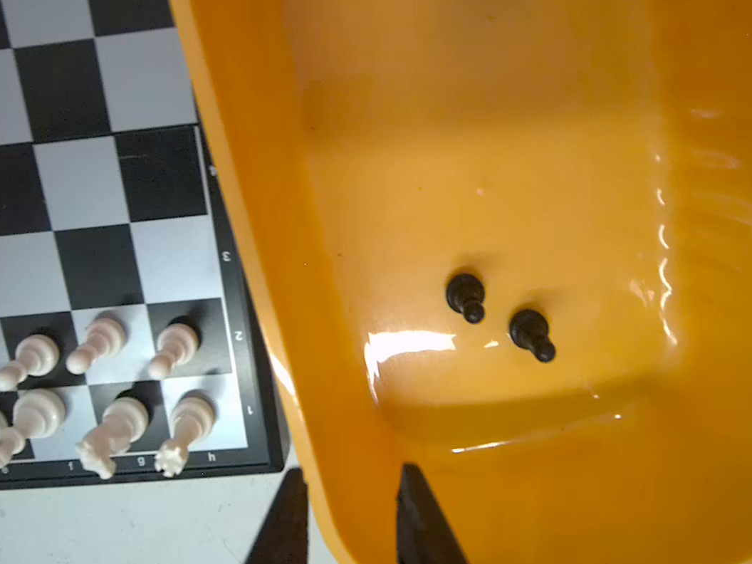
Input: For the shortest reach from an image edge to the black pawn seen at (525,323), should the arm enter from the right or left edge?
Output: right
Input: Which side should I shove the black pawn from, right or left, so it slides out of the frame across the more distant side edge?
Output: right
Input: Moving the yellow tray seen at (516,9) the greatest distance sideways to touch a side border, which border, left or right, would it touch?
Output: left
